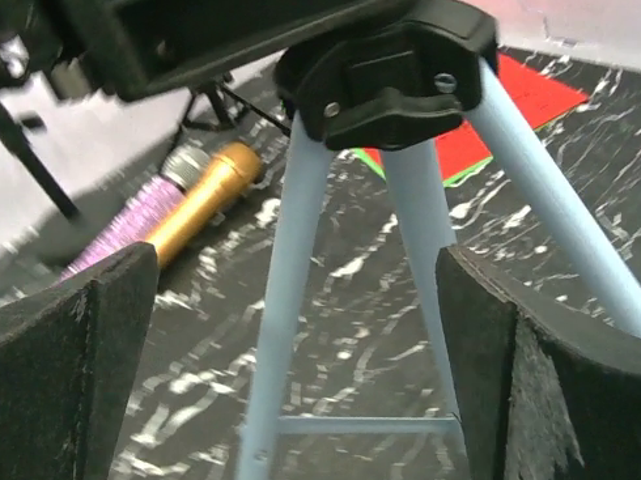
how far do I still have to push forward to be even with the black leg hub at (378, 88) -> 1.3 inches more.
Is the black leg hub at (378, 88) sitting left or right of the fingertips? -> right
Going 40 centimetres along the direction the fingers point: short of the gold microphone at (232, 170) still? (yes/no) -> No.
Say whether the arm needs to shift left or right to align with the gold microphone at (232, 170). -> Left, as far as I can tell.
